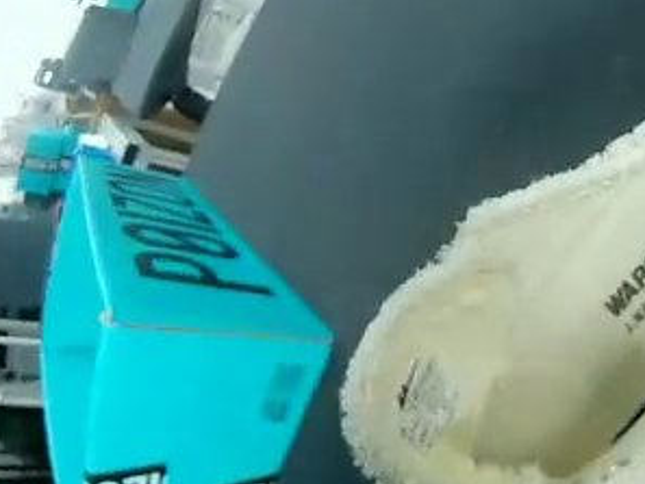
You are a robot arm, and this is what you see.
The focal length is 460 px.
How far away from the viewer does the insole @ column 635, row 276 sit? 12.6 centimeters.
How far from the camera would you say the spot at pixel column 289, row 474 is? 31.8 centimeters.
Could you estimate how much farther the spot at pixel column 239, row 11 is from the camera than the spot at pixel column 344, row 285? 251.6 centimeters.
